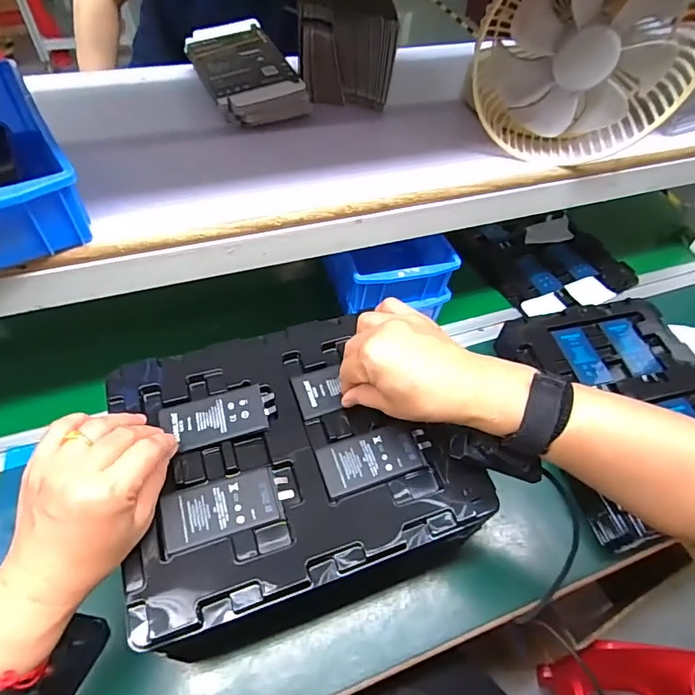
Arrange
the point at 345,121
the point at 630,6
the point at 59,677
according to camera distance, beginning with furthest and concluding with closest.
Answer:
the point at 345,121 → the point at 630,6 → the point at 59,677

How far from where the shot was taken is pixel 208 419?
0.39 m

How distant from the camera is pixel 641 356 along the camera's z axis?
1.916ft

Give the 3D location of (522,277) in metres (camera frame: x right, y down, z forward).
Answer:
(0.262, -0.104, 0.703)

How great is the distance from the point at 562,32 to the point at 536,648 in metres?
1.03

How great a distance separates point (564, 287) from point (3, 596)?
2.328 ft

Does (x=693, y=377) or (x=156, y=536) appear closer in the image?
(x=156, y=536)

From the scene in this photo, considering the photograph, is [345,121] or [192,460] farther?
[345,121]

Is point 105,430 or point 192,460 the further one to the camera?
point 192,460

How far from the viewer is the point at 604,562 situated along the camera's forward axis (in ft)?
1.57

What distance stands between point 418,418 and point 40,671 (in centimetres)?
27.9

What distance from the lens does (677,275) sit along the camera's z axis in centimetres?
75.6

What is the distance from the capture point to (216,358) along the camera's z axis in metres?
0.43

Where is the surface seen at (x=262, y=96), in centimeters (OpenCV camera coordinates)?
(-8.2, -24.4, 46.4)

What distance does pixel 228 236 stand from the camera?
1.353 ft

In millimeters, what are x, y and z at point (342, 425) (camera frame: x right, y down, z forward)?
(-4, 67, 406)

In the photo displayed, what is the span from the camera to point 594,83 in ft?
1.40

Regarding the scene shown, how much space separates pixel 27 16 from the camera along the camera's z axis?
207.9cm

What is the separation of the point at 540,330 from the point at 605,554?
0.859ft

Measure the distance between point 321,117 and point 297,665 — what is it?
54.9 cm

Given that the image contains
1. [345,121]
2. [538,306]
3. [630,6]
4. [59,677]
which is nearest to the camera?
[59,677]

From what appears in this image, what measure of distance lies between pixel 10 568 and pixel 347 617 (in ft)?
0.91

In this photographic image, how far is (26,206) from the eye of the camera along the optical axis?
1.077ft
